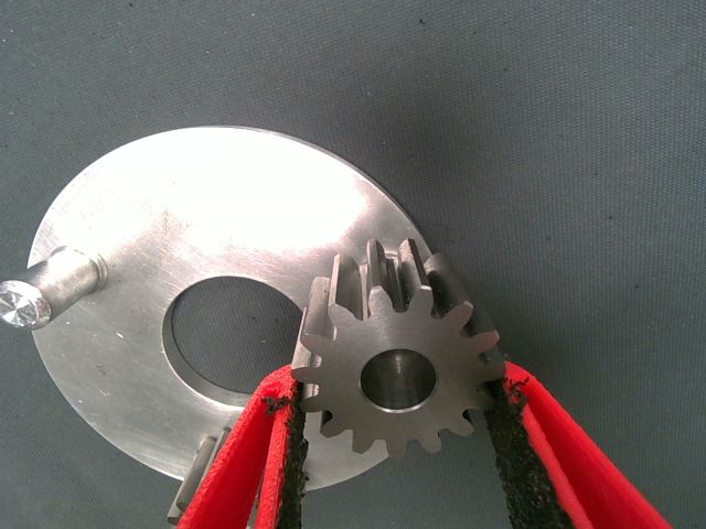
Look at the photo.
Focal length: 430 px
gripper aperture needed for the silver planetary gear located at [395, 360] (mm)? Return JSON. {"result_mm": 38}
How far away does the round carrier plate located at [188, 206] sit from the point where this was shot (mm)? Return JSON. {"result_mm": 119}
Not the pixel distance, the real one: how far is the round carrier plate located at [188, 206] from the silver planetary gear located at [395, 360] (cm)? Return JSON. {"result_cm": 7.3}
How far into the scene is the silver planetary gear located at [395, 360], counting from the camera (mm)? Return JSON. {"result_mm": 90}
